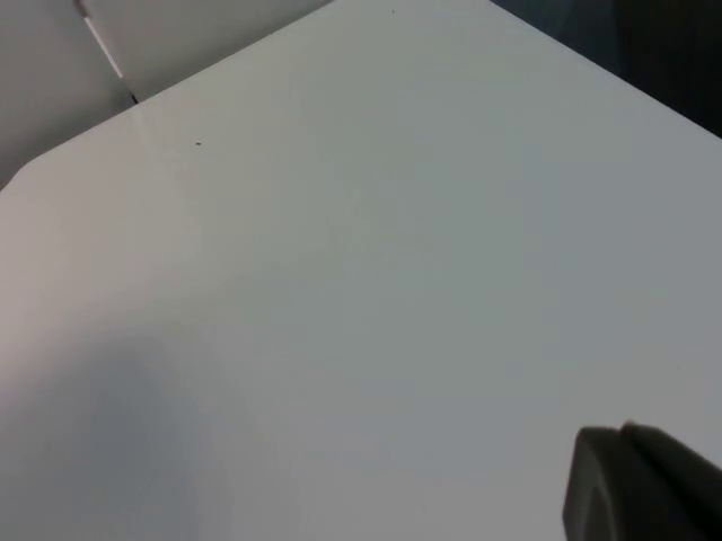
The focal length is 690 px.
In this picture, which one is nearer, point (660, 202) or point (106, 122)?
point (660, 202)

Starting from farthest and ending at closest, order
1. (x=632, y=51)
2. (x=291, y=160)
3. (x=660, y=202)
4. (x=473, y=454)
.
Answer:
(x=632, y=51)
(x=291, y=160)
(x=660, y=202)
(x=473, y=454)

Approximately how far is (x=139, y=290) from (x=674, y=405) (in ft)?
1.299

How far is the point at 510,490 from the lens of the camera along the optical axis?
378 millimetres

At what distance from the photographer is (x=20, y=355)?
543mm

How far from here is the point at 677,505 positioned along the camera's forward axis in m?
0.093

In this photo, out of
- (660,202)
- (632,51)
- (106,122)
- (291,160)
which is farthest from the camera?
(632,51)

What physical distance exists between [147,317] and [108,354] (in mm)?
39

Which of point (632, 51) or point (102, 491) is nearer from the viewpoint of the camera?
point (102, 491)

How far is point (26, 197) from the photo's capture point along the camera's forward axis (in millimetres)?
680

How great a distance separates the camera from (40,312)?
0.569 metres

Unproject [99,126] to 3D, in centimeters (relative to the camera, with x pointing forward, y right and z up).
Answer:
(72.9, -27.3, 17.2)

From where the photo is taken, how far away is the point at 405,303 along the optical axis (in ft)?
1.563

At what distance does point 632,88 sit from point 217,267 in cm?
35.9

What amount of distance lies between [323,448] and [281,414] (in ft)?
0.131

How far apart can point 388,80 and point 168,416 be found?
367 millimetres

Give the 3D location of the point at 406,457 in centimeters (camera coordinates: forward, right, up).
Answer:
(40.6, 2.8, -9.9)

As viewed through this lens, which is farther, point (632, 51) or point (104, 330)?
point (632, 51)

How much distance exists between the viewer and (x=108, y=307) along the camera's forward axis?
0.552m

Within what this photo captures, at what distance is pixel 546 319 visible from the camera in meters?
0.439

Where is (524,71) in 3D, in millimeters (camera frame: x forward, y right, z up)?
(599, 142, 190)

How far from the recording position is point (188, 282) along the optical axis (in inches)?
21.51

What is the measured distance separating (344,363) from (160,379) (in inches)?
5.36
